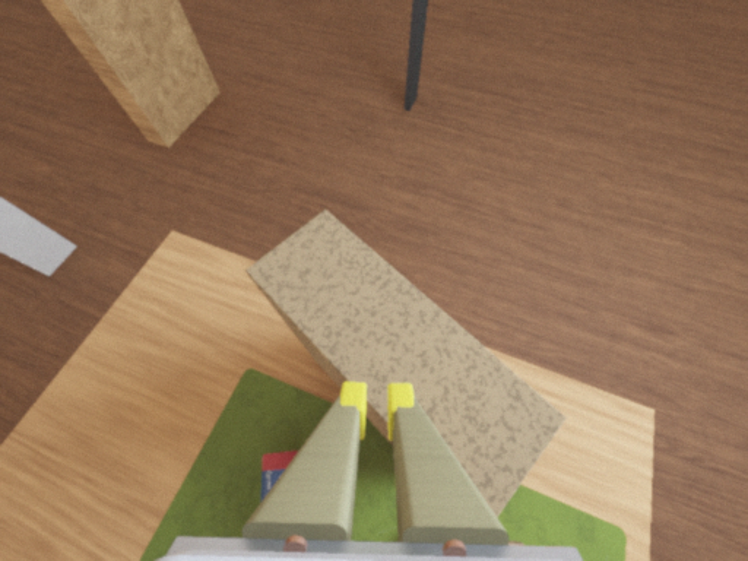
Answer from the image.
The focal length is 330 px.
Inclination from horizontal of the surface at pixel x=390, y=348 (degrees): 0°
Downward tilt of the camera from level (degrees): 64°
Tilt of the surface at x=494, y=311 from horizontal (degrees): 0°
